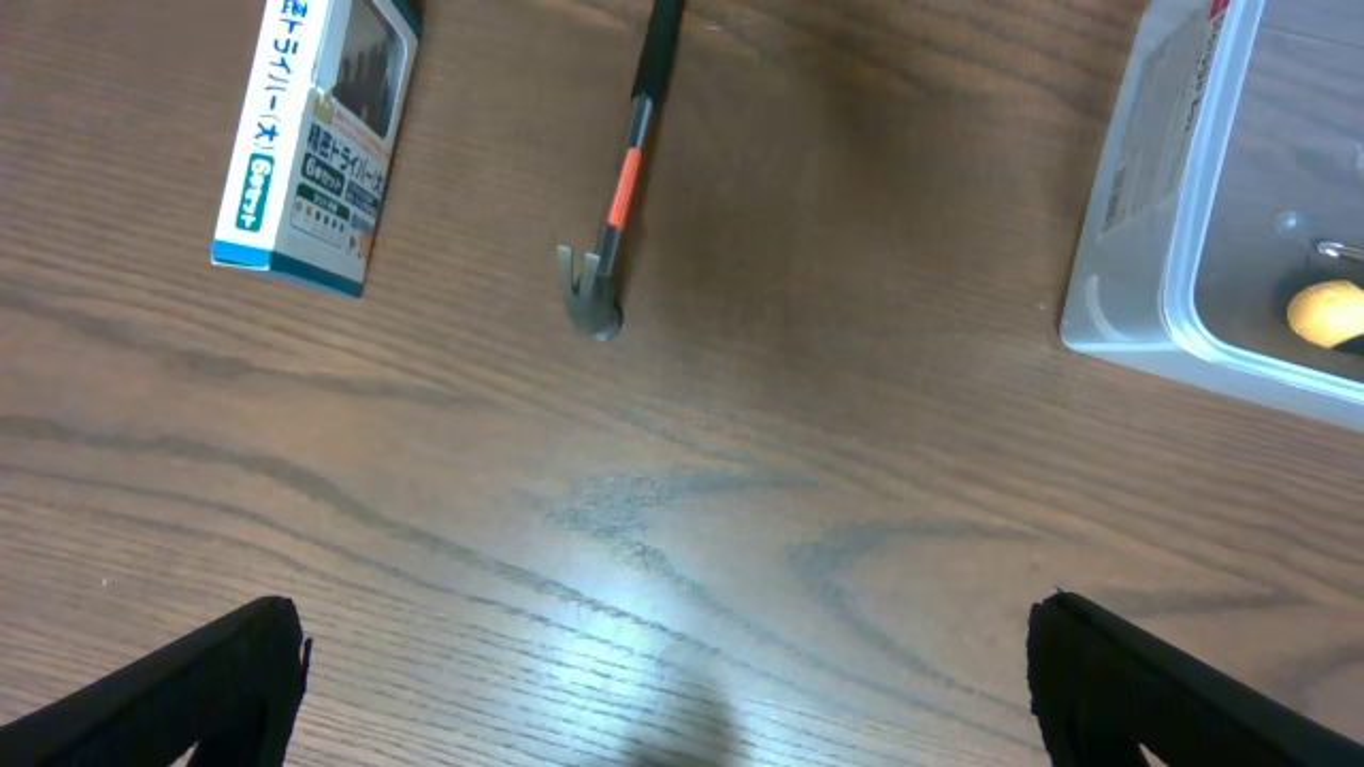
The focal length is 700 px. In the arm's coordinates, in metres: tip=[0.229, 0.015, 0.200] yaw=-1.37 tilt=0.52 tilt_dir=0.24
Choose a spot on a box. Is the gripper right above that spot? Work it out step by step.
Box: pixel (301, 209)
Going straight down, the gripper lands at: (694, 489)
Gap right in the image ≈ -0.145 m
Gap up in the image ≈ 0.107 m
Image right, in the arm's axes = (cos(yaw), sin(yaw)) = (cos(-1.37), sin(-1.37)) = (0.199, -0.980)
Image up, in the arm's axes = (-sin(yaw), cos(yaw)) = (0.980, 0.199)
Move = gap right × image right + gap up × image up = -0.145 × (0.199, -0.980) + 0.107 × (0.980, 0.199) = (0.076, 0.163) m
Target = tip + move = (0.229, 0.015) + (0.076, 0.163) = (0.305, 0.178) m
Distance to move = √(0.076² + 0.163²) = 0.180 m
Lined up (within 0.02 m)? 0.180 ≥ 0.02, so no
